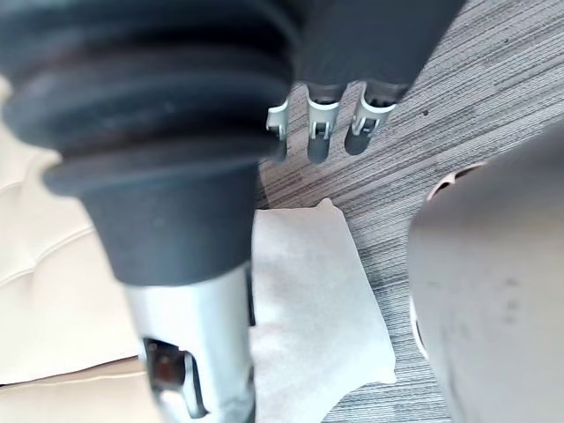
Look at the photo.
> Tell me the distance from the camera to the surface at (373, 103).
Roughly 13.4cm.
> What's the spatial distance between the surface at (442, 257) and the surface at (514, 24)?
It comes to 70.5cm.
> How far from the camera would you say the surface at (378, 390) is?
Its depth is about 55.3cm.
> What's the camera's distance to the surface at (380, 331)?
Maybe 49.0cm.
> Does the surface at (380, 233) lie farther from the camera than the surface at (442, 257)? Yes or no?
yes
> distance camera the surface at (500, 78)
I'd estimate 50.2cm.
